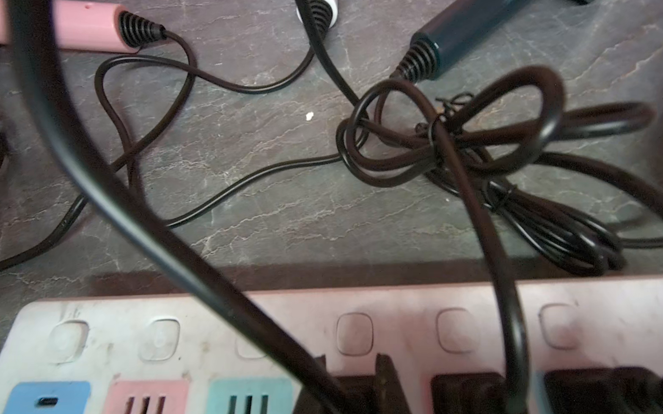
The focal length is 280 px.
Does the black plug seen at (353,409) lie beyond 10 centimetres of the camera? Nope
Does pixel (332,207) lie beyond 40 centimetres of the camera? Nope
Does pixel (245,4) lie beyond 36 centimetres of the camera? Nope
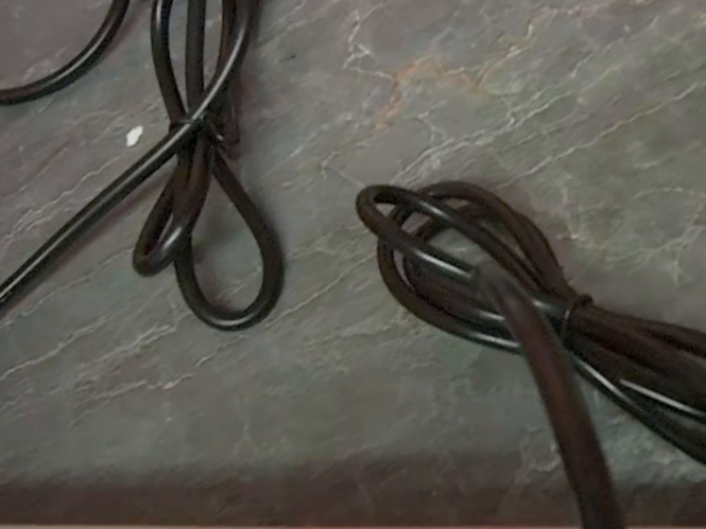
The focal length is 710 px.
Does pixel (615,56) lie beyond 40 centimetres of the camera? Nope
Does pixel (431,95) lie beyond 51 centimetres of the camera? Nope
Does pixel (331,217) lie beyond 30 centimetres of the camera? Nope
